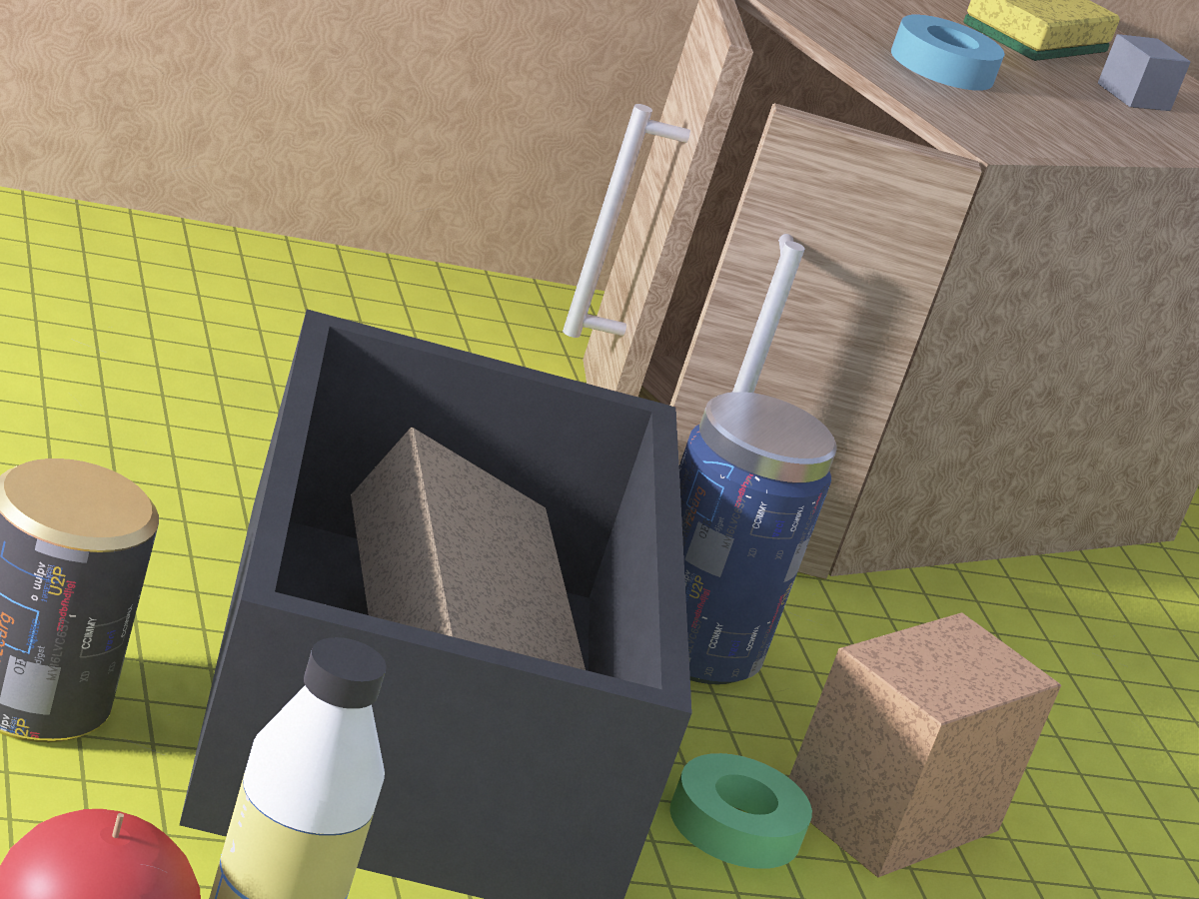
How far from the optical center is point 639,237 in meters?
1.708

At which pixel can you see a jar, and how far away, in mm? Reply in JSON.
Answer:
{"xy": [746, 525], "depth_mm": 1445}

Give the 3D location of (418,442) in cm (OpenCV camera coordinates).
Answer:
(-9.1, -0.4, 142.5)

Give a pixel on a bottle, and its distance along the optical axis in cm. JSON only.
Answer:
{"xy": [309, 785], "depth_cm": 110.6}

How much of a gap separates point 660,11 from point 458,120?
14.7cm

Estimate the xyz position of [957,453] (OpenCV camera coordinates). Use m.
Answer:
(0.208, 0.003, 1.649)

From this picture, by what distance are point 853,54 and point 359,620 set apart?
57.1 cm

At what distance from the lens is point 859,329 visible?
1561mm

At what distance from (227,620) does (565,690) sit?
23.7 cm

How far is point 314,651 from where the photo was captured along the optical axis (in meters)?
1.107

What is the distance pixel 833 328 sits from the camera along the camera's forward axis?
1.561 m

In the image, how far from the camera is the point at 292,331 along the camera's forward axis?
1720mm

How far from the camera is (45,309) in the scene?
165.2cm

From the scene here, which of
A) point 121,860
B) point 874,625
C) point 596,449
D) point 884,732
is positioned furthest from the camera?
point 874,625

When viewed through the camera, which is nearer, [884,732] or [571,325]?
[884,732]

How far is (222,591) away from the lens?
143.6 cm

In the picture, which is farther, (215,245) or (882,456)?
(215,245)

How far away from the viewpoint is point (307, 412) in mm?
1370

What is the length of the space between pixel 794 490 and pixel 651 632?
171mm
